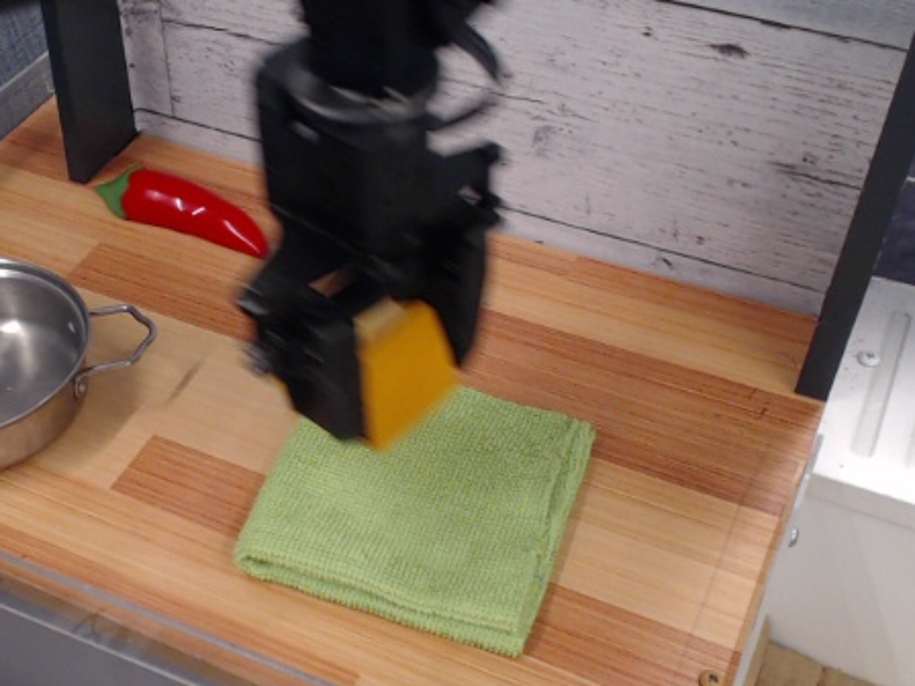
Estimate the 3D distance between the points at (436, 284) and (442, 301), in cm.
0.6
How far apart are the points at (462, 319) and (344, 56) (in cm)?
10.7
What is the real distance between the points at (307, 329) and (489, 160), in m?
0.08
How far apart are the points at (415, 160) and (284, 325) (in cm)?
6.0
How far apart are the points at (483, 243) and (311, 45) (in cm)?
9.1
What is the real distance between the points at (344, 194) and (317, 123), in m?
0.02
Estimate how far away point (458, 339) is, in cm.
40.7
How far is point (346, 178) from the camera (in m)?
0.34
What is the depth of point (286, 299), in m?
0.35
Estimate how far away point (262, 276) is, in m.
0.34
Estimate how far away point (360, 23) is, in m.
0.32
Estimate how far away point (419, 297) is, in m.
0.41
